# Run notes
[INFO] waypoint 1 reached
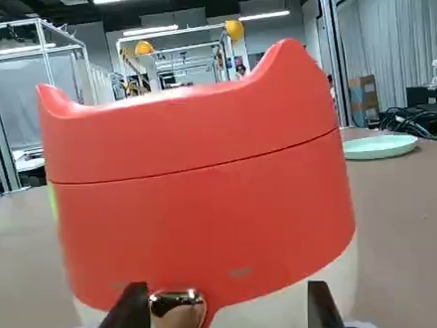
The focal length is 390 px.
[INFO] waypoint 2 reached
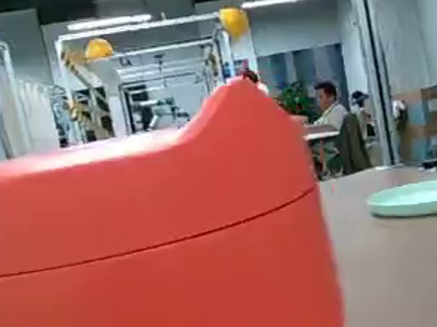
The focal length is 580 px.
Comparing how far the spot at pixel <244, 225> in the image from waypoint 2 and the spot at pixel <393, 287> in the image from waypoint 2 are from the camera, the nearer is the spot at pixel <244, 225> in the image from waypoint 2.
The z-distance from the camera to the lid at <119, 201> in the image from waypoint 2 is 17.9 centimeters.
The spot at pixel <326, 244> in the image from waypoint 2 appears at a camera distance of 23.9 centimeters.
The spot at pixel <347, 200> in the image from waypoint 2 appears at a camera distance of 107.1 centimeters.
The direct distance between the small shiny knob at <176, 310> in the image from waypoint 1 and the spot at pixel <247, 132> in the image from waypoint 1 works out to 8.1 centimeters.
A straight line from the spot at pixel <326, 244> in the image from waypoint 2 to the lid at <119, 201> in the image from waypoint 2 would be 9.9 centimeters long.
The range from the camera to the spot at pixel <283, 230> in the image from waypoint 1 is 17.2 centimeters.
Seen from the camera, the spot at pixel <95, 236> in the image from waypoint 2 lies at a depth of 17.8 centimeters.
